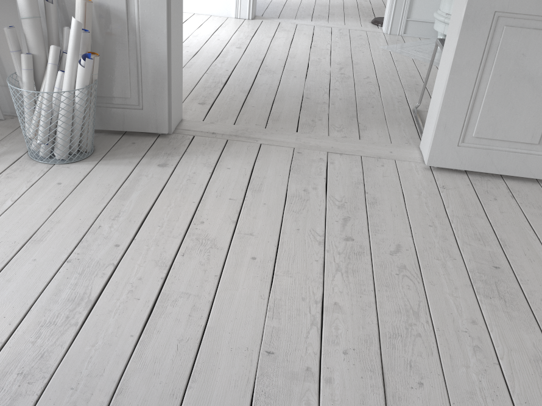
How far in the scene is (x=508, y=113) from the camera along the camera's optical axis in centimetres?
250

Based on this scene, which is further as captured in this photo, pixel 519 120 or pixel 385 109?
pixel 385 109

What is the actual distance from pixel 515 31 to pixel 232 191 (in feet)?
4.57

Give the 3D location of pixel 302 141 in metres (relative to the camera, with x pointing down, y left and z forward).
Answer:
(-0.32, -0.17, 2.85)

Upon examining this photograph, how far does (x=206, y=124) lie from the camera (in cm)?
295

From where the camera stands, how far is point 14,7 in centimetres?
256

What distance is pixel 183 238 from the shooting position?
200 cm

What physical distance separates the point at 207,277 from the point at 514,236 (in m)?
1.27

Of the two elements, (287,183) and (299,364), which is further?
(287,183)

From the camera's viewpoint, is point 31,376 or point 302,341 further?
point 302,341

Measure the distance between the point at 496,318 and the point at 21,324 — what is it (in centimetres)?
146

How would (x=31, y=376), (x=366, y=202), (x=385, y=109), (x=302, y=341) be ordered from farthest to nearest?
(x=385, y=109) → (x=366, y=202) → (x=302, y=341) → (x=31, y=376)

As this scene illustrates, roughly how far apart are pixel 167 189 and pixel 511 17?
164cm

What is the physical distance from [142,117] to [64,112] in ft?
1.43

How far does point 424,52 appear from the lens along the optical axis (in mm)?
4811

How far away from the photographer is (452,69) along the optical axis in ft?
7.95

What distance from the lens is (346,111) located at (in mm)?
3315

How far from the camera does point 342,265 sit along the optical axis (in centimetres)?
193

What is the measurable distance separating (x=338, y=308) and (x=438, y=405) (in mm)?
420

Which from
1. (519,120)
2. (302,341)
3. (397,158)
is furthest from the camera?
(397,158)

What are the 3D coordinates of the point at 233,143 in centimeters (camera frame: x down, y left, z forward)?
(-31, 19, 276)

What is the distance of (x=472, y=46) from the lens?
7.77 ft

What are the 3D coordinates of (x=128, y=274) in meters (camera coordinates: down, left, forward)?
(0.24, 0.47, 1.79)
